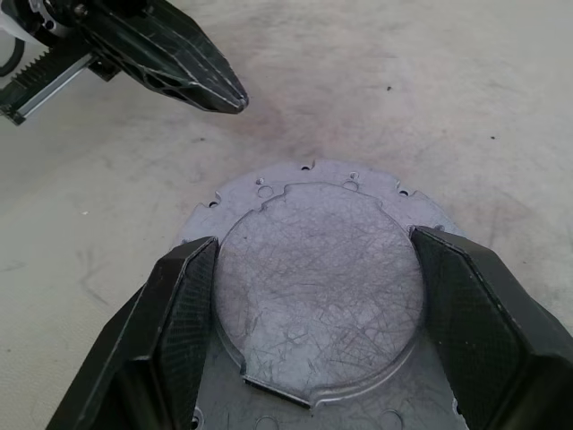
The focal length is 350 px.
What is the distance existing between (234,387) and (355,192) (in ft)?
0.22

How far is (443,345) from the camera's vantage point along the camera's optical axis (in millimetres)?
80

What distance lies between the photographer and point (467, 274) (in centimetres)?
7.2

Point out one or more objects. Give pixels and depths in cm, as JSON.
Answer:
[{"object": "lid", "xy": [318, 286], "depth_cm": 9.4}]

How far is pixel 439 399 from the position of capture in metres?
0.08

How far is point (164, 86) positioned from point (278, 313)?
97 millimetres

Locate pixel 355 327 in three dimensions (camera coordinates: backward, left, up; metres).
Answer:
(-0.087, -0.018, -0.028)

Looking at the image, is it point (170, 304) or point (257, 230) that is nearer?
point (170, 304)

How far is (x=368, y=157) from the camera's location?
167 millimetres

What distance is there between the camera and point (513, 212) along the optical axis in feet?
0.46

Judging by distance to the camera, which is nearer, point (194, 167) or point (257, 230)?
point (257, 230)

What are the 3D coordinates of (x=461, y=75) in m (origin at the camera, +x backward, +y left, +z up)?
(-0.188, -0.096, 0.075)

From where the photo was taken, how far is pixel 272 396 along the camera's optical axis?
8.2 centimetres

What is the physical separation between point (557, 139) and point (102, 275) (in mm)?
206

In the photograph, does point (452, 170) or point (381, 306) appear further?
point (452, 170)

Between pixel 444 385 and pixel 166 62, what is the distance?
13.2 cm

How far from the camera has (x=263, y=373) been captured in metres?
0.08

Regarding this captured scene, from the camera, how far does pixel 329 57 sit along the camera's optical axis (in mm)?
210
